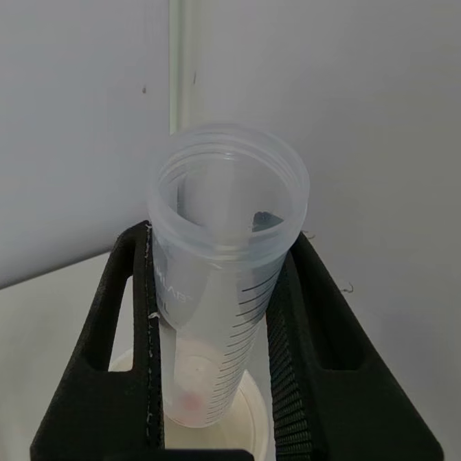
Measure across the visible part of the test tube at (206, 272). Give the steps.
Actual size: about 3.3 cm
Opposite edges: (152, 252), (270, 296)
Size in the image = sqrt((270 - 152)^2 + (296 - 252)^2) = 126 px
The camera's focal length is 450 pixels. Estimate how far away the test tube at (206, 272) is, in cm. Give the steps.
Depth = focal length * actual size / size in the image = 450 * 3.3 / 126 = 11.8 cm
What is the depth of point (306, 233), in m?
0.235
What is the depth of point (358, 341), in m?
0.094
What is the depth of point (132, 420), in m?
0.080
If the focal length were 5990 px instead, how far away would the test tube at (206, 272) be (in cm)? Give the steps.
Depth = focal length * actual size / size in the image = 5990 * 3.3 / 126 = 156.9 cm
